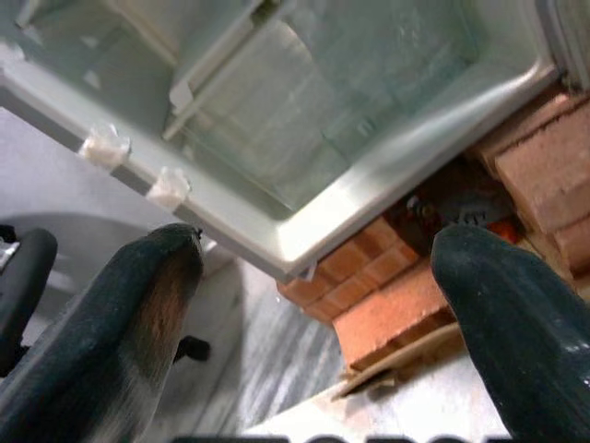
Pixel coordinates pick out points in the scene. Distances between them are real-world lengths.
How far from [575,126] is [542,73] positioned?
0.234 ft

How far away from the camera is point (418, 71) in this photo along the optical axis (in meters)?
0.492

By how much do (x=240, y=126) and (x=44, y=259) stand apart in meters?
0.630

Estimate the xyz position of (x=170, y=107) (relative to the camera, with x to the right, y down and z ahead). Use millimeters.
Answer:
(-157, -147, 463)

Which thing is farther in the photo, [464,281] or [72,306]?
[464,281]

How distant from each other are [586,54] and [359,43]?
234mm

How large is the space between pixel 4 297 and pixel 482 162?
934mm

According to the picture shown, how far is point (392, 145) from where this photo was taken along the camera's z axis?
1.728ft

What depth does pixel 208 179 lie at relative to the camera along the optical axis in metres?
0.502

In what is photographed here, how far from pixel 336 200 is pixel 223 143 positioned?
0.180 m

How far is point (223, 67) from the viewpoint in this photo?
438 millimetres

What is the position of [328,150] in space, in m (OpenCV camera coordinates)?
(0.048, -0.108, 0.545)

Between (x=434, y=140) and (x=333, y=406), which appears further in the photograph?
(x=333, y=406)

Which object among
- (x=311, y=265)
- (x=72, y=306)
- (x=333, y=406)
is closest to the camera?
(x=72, y=306)

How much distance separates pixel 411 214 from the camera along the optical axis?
0.705 m

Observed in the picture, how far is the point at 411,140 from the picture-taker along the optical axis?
1.658 ft

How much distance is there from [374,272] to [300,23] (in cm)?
38.3

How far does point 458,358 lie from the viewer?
564 millimetres

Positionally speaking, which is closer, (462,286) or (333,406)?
(462,286)

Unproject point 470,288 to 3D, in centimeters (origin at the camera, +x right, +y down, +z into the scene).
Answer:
(3.8, 1.4, 8.0)

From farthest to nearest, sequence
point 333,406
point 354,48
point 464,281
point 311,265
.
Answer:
point 333,406
point 311,265
point 354,48
point 464,281

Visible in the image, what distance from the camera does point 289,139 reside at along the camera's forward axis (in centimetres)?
52.2

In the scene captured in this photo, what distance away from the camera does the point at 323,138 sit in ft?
1.743
